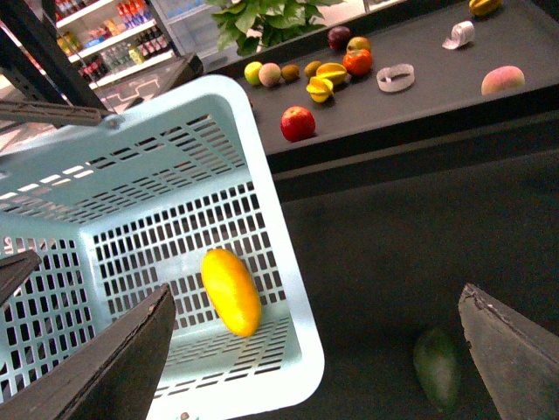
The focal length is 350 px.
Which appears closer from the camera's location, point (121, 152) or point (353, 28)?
point (121, 152)

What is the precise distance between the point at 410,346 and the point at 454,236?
20.3cm

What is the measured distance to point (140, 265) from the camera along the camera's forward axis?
53.3 centimetres

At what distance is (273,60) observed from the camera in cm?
140.4

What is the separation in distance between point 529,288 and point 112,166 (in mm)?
559

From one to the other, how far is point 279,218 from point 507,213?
1.533 feet

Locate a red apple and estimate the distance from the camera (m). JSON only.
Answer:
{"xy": [297, 122], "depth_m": 0.918}

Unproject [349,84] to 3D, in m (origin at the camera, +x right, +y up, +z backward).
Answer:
(0.213, 0.396, -1.059)

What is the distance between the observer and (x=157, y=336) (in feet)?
0.29

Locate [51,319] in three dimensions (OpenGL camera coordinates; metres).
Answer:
(-0.298, -0.138, -0.451)

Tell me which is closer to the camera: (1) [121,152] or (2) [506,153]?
(1) [121,152]

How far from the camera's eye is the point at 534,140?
0.61 m

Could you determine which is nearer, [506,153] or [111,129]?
[111,129]

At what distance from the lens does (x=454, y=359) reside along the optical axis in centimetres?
43.3

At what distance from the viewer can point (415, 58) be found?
3.350 feet

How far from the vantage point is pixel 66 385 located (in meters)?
0.06

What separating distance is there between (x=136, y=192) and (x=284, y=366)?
0.32m

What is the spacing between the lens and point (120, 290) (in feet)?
1.75
